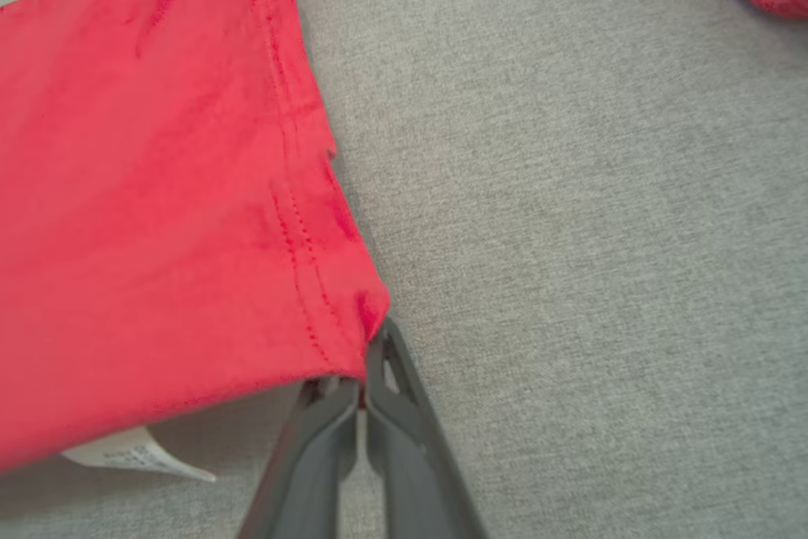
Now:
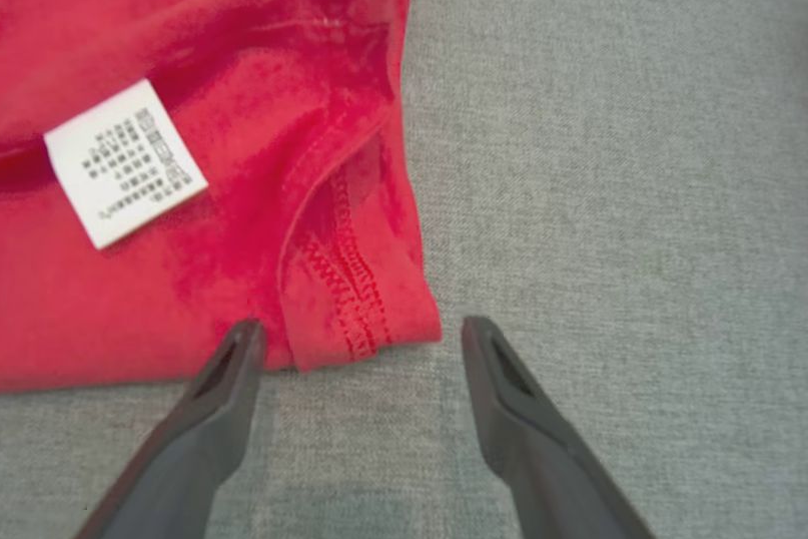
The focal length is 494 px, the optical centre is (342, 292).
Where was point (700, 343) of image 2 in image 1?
[551, 114]
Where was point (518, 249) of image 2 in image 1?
[395, 104]
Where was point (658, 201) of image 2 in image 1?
[500, 40]
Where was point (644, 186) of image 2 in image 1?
[487, 35]
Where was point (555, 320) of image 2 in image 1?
[429, 135]
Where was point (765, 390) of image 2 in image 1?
[617, 126]
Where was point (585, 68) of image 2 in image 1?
out of view
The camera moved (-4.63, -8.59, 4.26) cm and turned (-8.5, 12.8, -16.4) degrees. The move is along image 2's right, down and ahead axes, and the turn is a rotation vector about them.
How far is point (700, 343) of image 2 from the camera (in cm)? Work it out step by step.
Same point in image 1: (551, 114)
Lens distortion: small
With the camera's turn undone = (551, 114) rotated by (8.5, -12.8, 16.4) degrees = (489, 96)
Disparity in y = 96 - 343 = -247 px
Pixels from centre = 96 - 292 = -196 px
Depth = (focal length × move down - pixels from centre × move ahead) / disparity = (494 × (-8.59) - (-196) × 4.26) / (-247) = (-4243.46 - (-834.96)) / (-247) = -3408.5 / (-247) = 13.8 cm
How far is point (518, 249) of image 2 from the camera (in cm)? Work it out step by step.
Same point in image 1: (395, 104)
Lens distortion: small
With the camera's turn undone = (395, 104) rotated by (8.5, -12.8, 16.4) degrees = (350, 27)
Disparity in y = 27 - 249 = -222 px
Pixels from centre = 27 - 292 = -265 px
Depth = (focal length × move down - pixels from centre × move ahead) / disparity = (494 × (-8.59) - (-265) × 4.26) / (-222) = (-4243.46 - (-1128.9)) / (-222) = -3114.56 / (-222) = 14.0 cm
